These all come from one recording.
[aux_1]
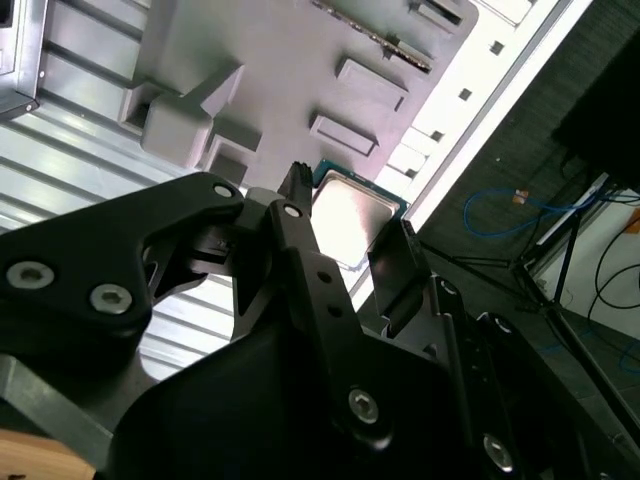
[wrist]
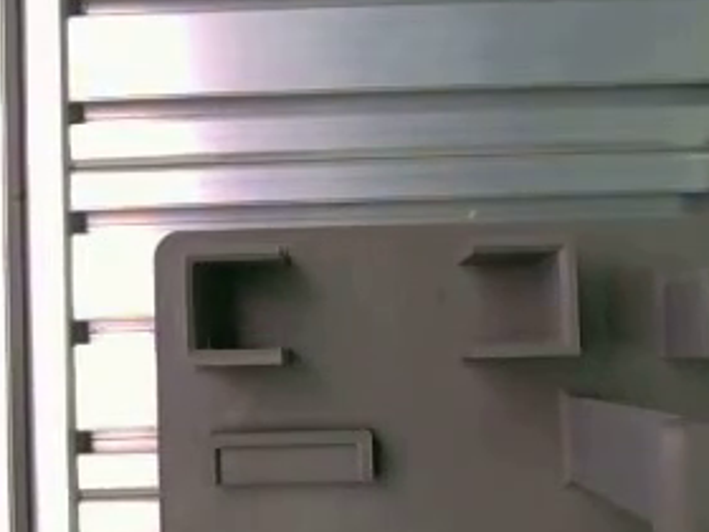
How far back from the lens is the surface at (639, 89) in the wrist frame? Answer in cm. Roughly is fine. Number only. 37
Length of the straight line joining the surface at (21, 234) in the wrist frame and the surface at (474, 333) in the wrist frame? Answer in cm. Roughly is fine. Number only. 17
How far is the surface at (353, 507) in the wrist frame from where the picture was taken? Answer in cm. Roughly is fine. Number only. 35
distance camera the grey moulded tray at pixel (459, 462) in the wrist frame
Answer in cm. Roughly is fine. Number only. 35
